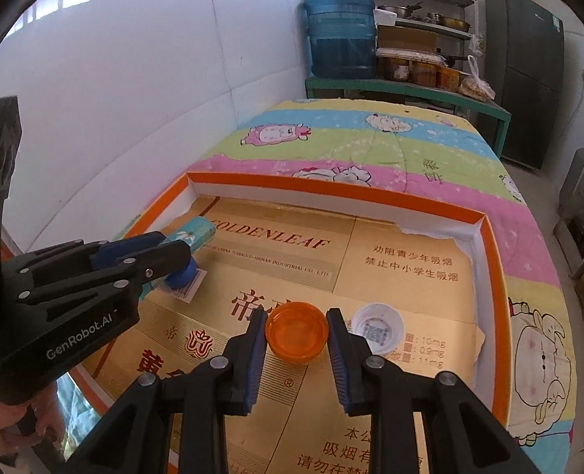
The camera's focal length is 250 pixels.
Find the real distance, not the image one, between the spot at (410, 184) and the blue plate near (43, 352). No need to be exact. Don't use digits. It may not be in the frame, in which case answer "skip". skip
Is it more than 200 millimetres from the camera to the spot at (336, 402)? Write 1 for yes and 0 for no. 0
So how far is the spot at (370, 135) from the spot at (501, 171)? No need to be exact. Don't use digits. Two hundred twenty-five millimetres
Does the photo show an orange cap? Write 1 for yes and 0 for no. 1
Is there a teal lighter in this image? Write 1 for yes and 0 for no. 1
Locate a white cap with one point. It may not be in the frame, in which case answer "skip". (377, 325)
